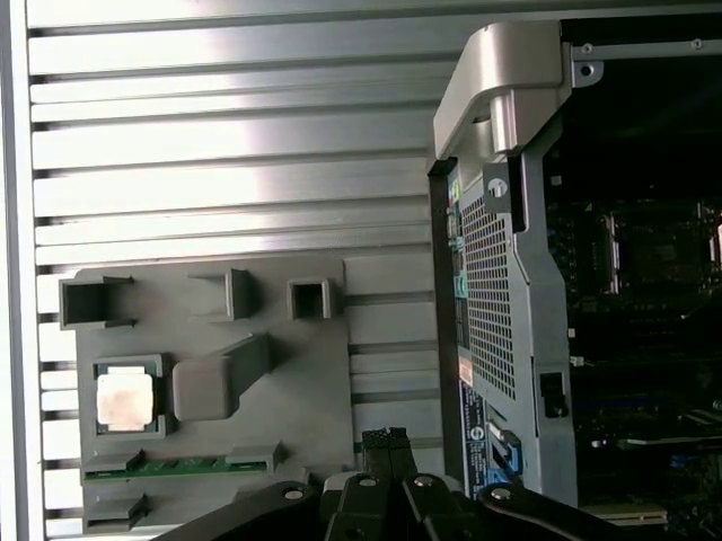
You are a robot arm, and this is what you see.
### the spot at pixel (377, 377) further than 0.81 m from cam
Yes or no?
No.

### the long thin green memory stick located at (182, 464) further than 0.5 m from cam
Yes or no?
No.

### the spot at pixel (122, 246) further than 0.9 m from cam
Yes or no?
No.

